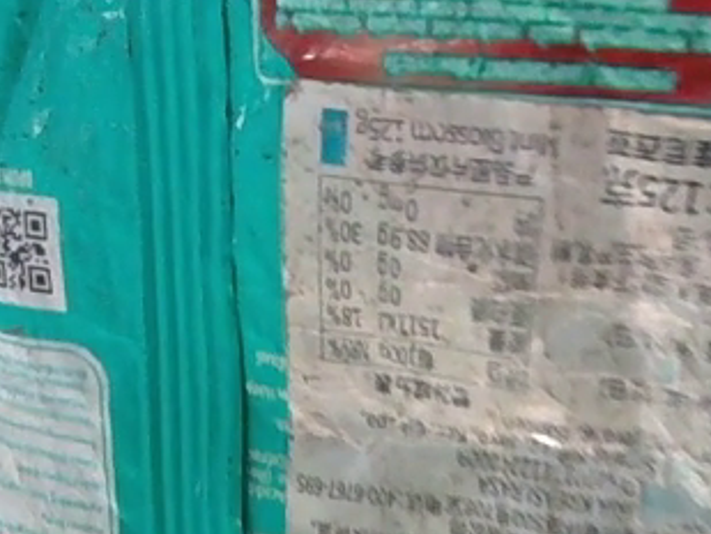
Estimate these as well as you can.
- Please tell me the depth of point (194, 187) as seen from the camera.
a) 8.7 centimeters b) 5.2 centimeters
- a)
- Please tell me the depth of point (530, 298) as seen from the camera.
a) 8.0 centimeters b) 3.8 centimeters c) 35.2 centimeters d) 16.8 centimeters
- a)
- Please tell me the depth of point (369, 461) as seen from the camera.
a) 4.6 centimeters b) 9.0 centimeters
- b)
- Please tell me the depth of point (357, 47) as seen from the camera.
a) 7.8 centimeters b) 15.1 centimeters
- a)
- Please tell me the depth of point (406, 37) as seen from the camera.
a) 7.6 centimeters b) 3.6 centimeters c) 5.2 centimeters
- a)
